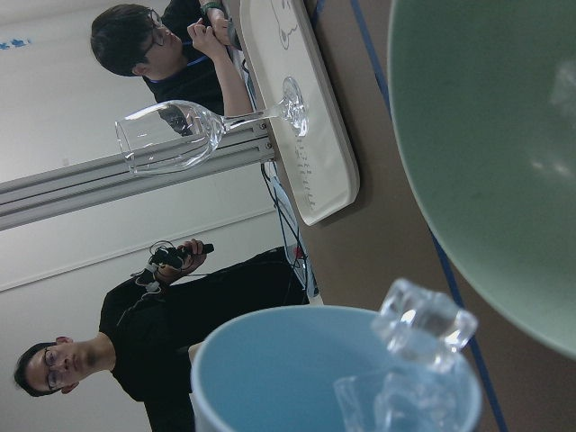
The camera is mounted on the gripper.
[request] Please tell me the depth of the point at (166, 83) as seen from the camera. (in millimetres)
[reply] Roughly 1411mm from the viewpoint.
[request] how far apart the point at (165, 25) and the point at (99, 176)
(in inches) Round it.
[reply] Just about 38in.
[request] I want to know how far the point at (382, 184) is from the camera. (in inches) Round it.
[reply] Estimated at 13in.
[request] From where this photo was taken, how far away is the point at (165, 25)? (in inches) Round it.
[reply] Depth: 55in.
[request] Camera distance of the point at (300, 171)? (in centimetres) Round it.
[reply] Estimated at 55cm.
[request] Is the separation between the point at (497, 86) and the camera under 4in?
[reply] No.
